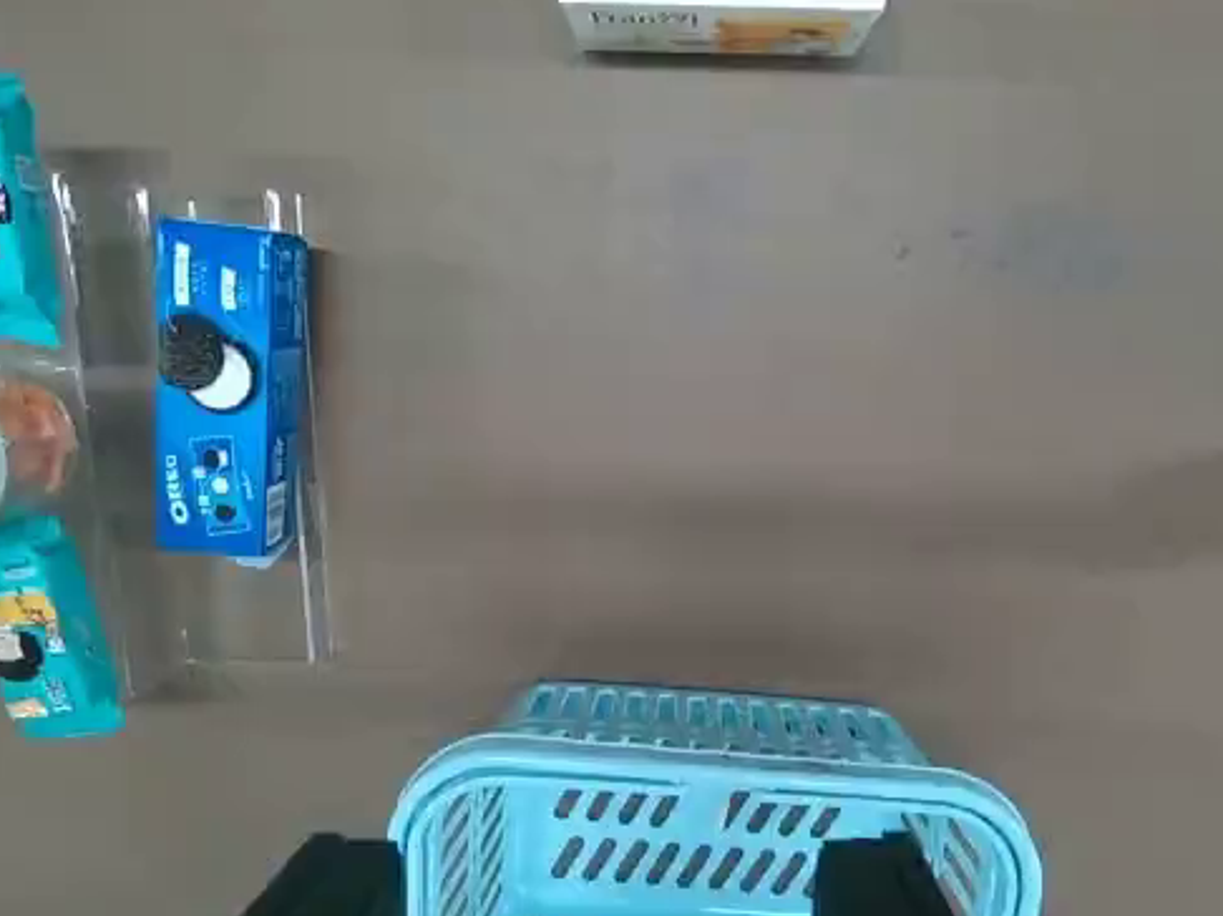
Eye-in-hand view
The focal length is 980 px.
### Give me a length estimate for the blue Oreo box at column 230, row 283. (in inches)
7

### Please tell me the depth of the blue Oreo box at column 230, row 283 as seen from the camera. (in inches)
20

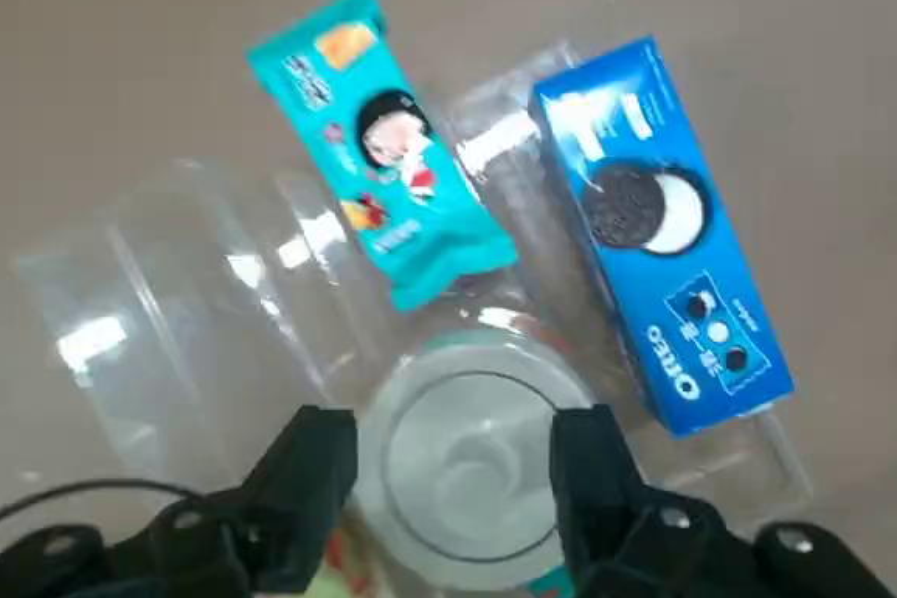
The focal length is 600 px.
### Please tell me the depth of the teal snack packet at column 329, row 70 as seen from the camera. (in inches)
9

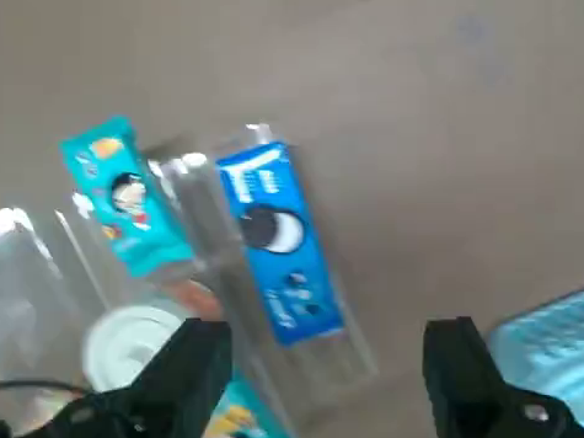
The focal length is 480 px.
### Please tell me the depth of the blue Oreo box at column 288, row 265 as seen from the camera. (in inches)
16

